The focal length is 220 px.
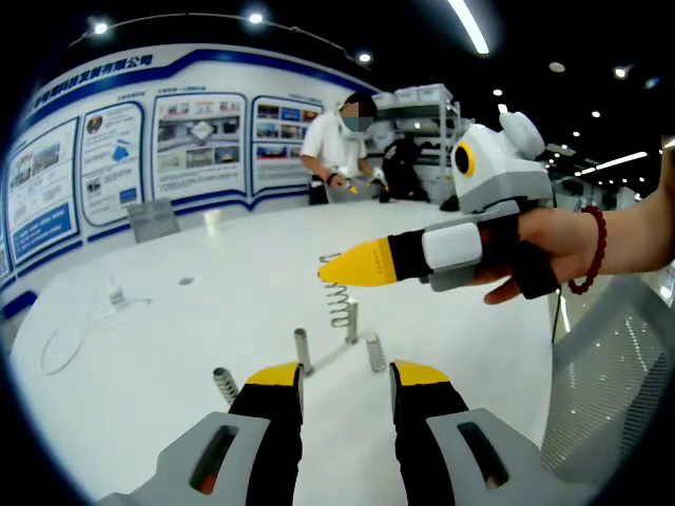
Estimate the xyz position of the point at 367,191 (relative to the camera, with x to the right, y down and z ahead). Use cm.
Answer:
(19.2, -50.8, 164.3)

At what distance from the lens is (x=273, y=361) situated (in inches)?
8.90

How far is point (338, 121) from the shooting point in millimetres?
1375

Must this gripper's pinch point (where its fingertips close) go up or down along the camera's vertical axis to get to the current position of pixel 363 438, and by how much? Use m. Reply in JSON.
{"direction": "down", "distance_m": 0.091}

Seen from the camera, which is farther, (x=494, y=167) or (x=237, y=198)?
(x=237, y=198)

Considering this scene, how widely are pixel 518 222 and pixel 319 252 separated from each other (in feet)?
1.573

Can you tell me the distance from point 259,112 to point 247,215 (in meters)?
1.129

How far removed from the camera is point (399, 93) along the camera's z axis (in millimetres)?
2045

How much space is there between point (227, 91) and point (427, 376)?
250.0cm

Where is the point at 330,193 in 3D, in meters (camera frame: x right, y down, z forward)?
(-0.079, -0.439, 1.478)

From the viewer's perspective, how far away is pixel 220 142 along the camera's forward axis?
170.5 cm

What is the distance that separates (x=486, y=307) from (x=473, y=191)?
258 mm

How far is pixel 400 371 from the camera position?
91 mm

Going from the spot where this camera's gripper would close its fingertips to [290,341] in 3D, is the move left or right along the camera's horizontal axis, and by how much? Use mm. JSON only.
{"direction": "left", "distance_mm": 68}

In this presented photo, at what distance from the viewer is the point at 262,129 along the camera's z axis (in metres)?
1.956

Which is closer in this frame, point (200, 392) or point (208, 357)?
point (200, 392)

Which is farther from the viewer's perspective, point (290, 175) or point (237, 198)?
point (290, 175)

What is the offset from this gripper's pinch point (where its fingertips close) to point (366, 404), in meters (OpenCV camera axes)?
(0.019, 0.078, 0.061)

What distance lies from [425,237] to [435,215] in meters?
1.143

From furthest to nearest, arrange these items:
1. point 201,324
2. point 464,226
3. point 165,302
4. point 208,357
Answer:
point 165,302 > point 201,324 > point 208,357 > point 464,226

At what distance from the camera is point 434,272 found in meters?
0.120

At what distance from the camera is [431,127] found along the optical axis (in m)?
3.067

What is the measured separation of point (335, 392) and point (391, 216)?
93.2 cm

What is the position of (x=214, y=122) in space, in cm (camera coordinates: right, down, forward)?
(-120.6, -127.9, 157.6)

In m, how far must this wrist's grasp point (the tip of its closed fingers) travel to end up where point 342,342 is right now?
0.153

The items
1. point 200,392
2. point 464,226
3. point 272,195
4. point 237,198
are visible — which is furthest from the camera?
point 272,195

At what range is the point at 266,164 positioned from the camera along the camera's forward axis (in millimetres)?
2145
